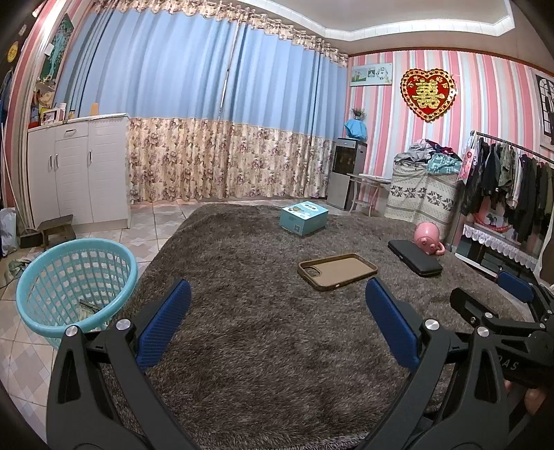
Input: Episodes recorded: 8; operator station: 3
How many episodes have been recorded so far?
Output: 8 episodes
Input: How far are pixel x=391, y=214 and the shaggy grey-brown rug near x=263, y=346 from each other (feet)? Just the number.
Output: 7.8
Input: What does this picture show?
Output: It shows a room seen from low down, with a shaggy dark rug holding a few objects, a blue plastic basket beside it, and curtains, a cabinet and a clothes rack in the background.
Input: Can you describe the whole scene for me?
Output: A dark shaggy rug covers much of a tiled floor, with a blue and white box, a tan tray, a dark flat item and a pink object on it. Around it are a light blue basket, a white cabinet, tall blue and floral curtains, and a rack of hanging clothes against a striped wall with a red heart decoration. Black gripper parts with blue pads reach in from the lower edges.
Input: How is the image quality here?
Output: Bright and mostly sharp
